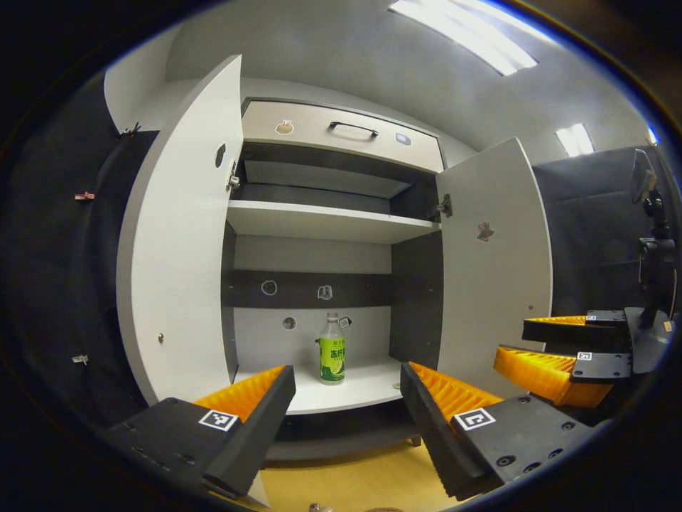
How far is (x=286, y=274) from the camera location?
0.644 m

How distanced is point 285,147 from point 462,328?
0.579 metres

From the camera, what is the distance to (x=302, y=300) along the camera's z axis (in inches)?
25.61

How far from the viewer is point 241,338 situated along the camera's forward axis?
0.581m

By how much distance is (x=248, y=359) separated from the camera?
0.579 metres

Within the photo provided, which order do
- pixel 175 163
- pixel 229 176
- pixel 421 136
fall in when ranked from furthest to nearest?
pixel 421 136 → pixel 229 176 → pixel 175 163

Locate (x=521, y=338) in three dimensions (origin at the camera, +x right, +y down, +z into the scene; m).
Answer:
(0.304, 0.157, 0.271)

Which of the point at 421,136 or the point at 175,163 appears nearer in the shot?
the point at 175,163

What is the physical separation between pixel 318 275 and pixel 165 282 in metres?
0.529

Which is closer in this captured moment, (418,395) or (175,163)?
(418,395)

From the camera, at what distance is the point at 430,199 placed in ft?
1.800

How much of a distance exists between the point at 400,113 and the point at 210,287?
2095mm

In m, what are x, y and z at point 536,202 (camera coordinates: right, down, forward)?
(0.320, -0.103, 0.260)

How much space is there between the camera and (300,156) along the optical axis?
47.0 centimetres

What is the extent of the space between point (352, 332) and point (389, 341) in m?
0.147

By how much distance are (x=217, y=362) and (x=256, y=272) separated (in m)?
0.368

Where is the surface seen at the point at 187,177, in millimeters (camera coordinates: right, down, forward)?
(-153, -89, 176)

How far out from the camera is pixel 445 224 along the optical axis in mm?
492

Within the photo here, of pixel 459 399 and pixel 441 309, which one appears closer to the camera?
pixel 459 399

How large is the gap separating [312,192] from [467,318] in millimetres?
594

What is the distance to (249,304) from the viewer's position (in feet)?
1.970

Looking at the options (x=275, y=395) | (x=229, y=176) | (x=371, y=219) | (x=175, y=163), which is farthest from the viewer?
(x=371, y=219)

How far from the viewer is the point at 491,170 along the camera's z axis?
34.9 cm
